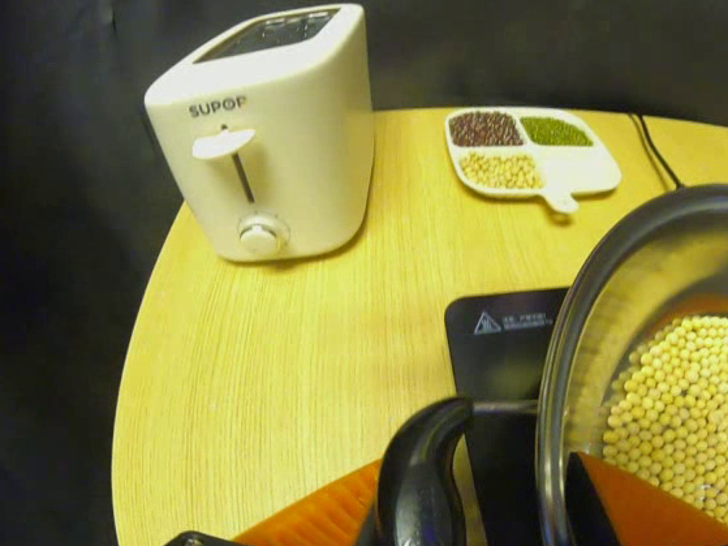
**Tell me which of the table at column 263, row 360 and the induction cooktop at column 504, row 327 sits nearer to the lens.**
induction cooktop

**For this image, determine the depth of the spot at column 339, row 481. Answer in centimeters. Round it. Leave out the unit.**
12

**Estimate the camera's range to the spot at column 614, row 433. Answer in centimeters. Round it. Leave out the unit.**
14

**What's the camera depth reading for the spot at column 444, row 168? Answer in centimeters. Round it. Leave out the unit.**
36

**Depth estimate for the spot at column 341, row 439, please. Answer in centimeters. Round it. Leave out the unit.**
21

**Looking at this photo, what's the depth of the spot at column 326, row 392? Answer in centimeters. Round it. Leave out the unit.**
23

